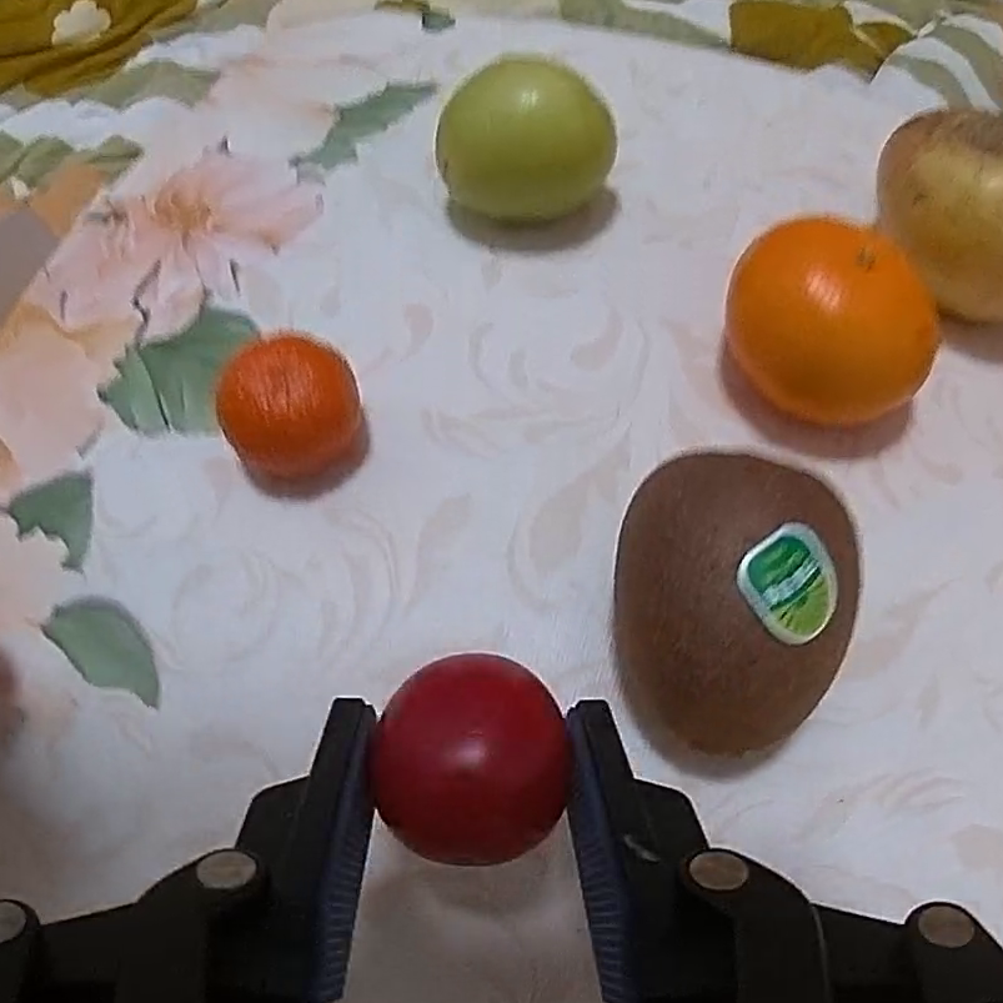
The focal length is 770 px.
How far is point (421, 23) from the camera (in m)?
0.303
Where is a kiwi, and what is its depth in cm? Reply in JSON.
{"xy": [731, 598], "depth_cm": 13.2}
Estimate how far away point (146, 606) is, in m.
0.185
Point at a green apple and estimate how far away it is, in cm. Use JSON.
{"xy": [525, 141], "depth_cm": 19.7}
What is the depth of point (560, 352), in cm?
20.7
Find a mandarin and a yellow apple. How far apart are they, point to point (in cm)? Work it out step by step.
Mandarin: pixel (287, 407), depth ~ 17.6 cm
Yellow apple: pixel (979, 214), depth ~ 16.1 cm
Difference across the image ~ 19.1 cm
Depth difference = 17.6 - 16.1 = 1.5 cm
Distance = sqrt(difference across the image**2 + depth difference**2) = sqrt(19.1**2 + 1.5**2) = 19.2 cm
